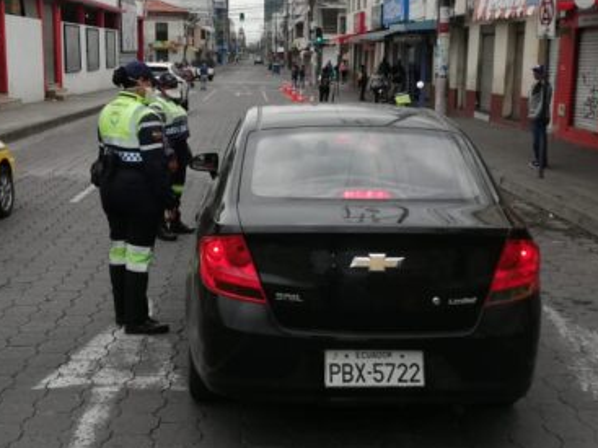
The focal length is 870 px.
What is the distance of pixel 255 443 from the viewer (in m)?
4.14

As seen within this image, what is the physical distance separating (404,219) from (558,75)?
636 inches

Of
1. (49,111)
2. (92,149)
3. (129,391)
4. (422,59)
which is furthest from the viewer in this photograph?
(422,59)

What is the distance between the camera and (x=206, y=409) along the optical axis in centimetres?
451

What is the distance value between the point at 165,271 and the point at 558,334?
3232 millimetres

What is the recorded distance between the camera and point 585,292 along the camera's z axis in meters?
7.17

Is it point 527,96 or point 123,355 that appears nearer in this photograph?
point 123,355

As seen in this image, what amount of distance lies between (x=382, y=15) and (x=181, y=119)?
30100 mm

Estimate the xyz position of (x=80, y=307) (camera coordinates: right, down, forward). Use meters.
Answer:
(-1.59, 0.60, 6.31)

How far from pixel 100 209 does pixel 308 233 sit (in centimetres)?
694

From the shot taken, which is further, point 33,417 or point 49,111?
point 49,111

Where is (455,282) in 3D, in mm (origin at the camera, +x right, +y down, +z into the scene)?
(668, 251, 3780)

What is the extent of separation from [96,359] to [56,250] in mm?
3141

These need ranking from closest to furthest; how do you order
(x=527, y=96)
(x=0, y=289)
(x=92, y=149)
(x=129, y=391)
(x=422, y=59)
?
1. (x=129, y=391)
2. (x=0, y=289)
3. (x=92, y=149)
4. (x=527, y=96)
5. (x=422, y=59)

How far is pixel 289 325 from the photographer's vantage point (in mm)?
3755

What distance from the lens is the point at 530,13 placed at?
18.7 meters

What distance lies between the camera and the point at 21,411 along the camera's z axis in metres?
4.44

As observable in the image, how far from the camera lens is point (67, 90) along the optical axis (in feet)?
112

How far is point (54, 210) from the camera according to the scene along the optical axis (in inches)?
400

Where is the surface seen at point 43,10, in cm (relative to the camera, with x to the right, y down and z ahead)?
(-961, -801, 3224)

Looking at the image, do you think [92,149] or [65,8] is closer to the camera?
[92,149]

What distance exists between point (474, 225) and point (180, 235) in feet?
17.6

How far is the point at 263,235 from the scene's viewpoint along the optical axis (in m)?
3.77
